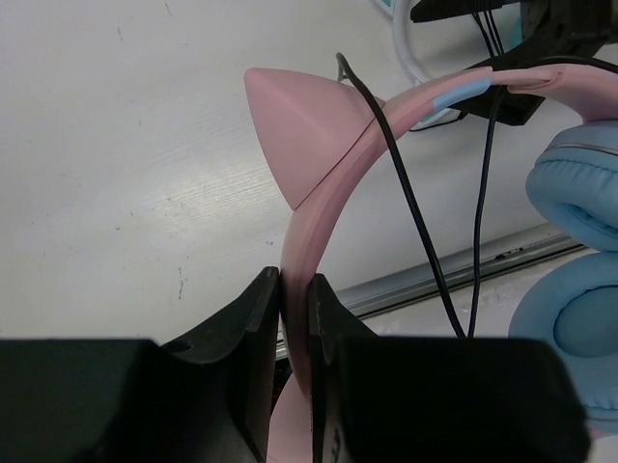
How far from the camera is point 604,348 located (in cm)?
16.5

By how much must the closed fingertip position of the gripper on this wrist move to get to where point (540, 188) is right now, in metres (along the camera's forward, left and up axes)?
(0.020, -0.110, 0.038)

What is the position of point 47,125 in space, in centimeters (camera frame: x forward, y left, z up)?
(45.4, 31.6, 13.2)

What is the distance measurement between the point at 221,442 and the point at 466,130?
17.71 inches

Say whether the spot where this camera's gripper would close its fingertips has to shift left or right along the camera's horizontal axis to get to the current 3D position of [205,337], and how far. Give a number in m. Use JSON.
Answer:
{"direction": "left", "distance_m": 0.017}

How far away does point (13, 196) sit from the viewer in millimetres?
466

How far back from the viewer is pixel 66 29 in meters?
0.441

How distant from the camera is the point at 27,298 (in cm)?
48.0

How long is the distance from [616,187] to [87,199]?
19.88 inches

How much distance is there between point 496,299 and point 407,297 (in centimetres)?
10.6

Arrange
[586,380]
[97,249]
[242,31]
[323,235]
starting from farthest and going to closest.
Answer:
1. [97,249]
2. [242,31]
3. [586,380]
4. [323,235]

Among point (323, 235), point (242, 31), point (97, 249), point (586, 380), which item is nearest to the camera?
point (323, 235)

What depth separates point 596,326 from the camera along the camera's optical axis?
0.553ft

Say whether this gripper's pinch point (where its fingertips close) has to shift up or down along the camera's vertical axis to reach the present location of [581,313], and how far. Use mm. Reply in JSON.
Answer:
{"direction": "down", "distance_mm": 20}

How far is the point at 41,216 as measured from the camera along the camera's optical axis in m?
0.467

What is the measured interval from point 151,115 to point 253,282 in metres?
0.393

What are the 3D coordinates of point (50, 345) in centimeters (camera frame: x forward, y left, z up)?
(3.5, 2.4, -1.0)

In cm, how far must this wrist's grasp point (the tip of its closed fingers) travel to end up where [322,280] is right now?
2.0

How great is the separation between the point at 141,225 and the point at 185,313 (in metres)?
0.123

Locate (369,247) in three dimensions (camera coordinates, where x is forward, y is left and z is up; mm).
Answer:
(459, -73, -15)

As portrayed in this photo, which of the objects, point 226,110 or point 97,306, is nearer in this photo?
point 226,110

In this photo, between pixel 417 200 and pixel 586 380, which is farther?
pixel 417 200

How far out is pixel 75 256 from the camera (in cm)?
47.2

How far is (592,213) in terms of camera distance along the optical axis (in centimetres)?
15.8

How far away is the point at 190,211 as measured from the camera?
0.461 metres

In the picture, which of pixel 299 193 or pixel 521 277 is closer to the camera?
pixel 299 193
